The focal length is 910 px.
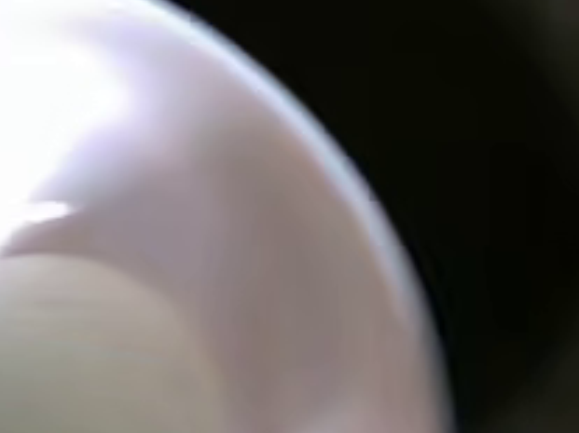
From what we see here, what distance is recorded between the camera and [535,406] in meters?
0.144

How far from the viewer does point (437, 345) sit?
144 mm

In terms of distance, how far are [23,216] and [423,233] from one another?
0.211 feet

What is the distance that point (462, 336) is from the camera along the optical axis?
5.63 inches

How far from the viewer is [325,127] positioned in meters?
0.140

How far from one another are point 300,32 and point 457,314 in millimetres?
49

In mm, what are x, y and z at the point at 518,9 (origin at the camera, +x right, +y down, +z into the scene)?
(31, -28, 133)

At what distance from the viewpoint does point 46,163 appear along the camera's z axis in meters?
0.144

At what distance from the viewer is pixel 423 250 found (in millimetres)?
141

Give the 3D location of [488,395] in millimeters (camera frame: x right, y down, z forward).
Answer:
(31, 28, 144)

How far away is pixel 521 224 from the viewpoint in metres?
0.139

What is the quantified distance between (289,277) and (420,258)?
0.069ft

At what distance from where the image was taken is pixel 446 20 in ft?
0.443

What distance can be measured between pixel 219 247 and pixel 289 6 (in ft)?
0.122

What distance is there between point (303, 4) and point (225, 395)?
0.061 m

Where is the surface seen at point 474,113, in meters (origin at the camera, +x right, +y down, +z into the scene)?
(0.026, -0.015, 0.137)

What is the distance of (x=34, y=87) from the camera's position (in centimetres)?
13.9
